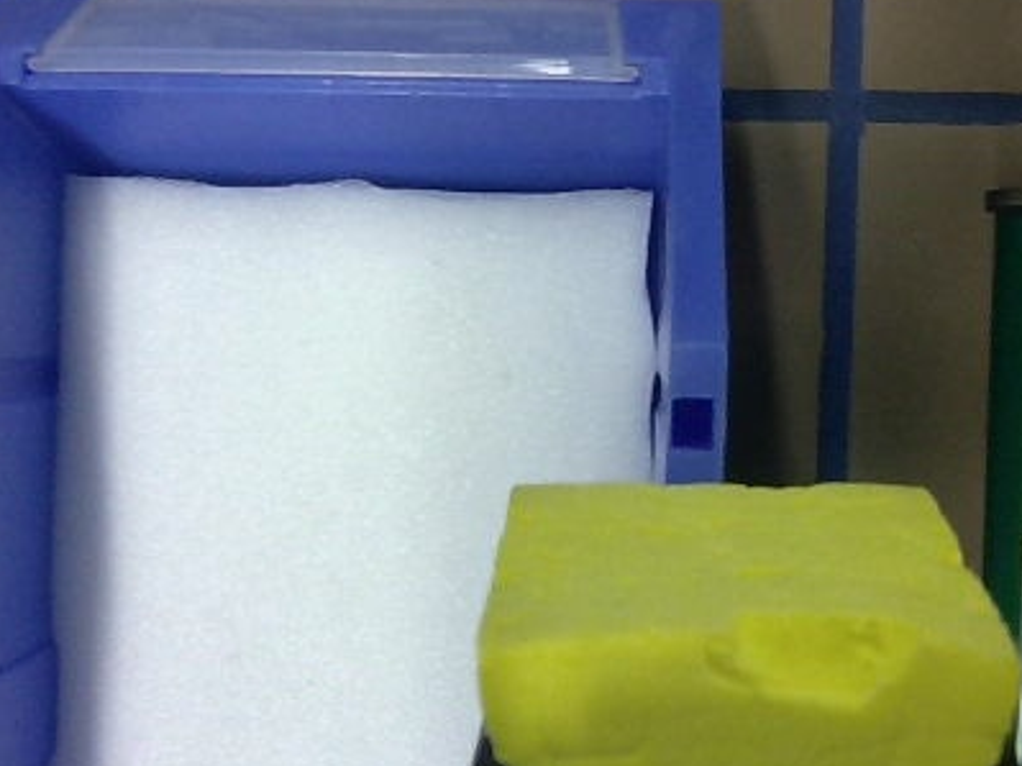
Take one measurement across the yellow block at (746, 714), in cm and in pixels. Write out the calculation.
Actual span ~ 5.8 cm
Opposite edges: (485, 714), (1015, 714)
Span in pixels = 1015 - 485 = 530 px
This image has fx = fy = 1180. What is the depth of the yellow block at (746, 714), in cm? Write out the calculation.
Depth = focal length * actual span / span in pixels = 1180 * 5.8 / 530 = 12.9 cm
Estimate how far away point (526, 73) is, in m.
0.304
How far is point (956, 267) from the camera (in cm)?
36.9
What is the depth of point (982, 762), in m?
0.130
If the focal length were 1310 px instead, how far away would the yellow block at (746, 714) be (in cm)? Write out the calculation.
Depth = focal length * actual span / span in pixels = 1310 * 5.8 / 530 = 14.3 cm
